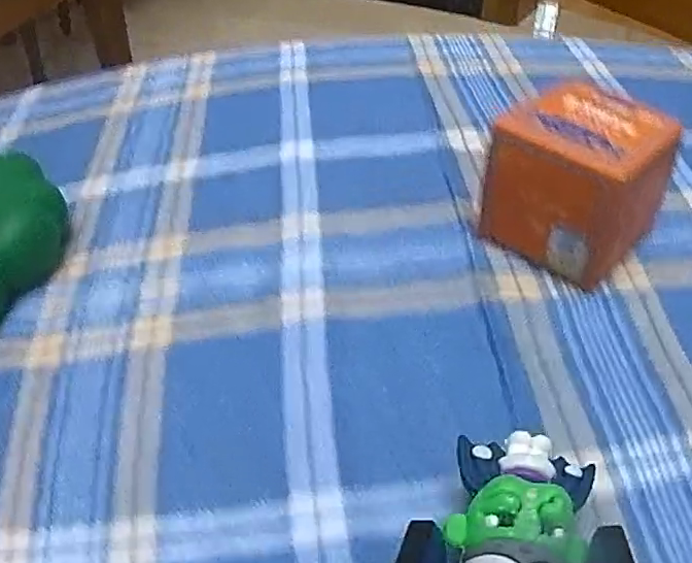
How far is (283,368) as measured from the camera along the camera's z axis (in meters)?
0.174

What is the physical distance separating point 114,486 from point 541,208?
14.2 cm

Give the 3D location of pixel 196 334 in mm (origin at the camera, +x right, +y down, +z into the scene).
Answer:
(-45, 14, 186)

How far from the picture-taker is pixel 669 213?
212 mm

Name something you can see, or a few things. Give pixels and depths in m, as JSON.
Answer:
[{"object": "table", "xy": [120, 523], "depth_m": 0.145}, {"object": "orange box", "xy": [579, 177], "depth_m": 0.165}]

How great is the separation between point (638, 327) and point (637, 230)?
1.36 inches

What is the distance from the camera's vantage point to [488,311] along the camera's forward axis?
18.3cm

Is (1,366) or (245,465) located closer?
(245,465)

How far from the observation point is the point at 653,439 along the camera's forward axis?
147 millimetres

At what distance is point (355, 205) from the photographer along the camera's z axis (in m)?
0.222

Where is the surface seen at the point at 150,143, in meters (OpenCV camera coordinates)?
(-0.088, -0.061, 0.266)

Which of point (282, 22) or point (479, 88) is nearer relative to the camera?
point (479, 88)

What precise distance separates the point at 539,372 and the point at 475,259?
47 mm

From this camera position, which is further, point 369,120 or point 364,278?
point 369,120

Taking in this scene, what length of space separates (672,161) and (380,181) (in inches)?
4.05

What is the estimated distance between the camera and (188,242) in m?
0.216

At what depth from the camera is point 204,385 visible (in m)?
0.172

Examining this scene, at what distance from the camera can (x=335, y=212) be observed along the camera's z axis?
22.1 cm
